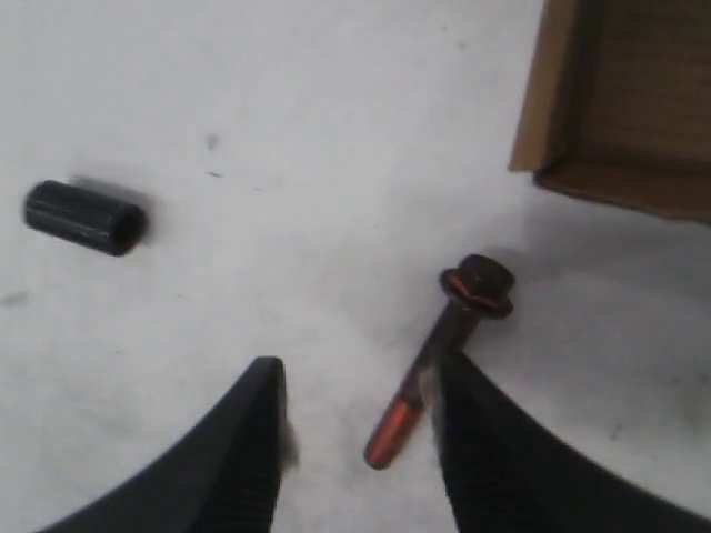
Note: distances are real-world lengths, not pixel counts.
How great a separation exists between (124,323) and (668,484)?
16.6 cm

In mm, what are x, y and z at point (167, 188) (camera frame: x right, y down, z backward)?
(-57, -17, -166)

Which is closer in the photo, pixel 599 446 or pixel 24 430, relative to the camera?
pixel 599 446

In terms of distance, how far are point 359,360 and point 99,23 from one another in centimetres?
12.4

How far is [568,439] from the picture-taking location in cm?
14.7

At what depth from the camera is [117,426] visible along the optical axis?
19.4cm

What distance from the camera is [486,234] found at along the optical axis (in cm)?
14.0

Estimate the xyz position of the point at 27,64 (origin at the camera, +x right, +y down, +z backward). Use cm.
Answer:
(-10.3, -5.6, -17.1)

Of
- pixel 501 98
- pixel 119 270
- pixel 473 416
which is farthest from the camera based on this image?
pixel 119 270

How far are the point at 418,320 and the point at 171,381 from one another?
0.288 feet

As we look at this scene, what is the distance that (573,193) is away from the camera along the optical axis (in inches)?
4.07

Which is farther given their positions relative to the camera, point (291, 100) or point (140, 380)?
point (140, 380)

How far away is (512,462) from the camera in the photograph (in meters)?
0.076

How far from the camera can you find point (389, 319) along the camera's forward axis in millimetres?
153

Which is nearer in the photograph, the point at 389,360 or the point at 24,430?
the point at 389,360

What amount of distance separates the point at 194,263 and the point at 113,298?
0.035 metres

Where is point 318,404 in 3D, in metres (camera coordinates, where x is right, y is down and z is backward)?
(-0.012, 0.050, -0.167)

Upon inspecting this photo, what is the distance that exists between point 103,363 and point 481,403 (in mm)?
145

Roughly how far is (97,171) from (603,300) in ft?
0.496

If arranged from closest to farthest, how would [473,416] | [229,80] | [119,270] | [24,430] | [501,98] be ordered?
[473,416] → [501,98] → [229,80] → [119,270] → [24,430]

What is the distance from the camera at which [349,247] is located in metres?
0.152

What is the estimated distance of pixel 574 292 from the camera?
137mm

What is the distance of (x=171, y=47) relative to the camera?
15.5 centimetres
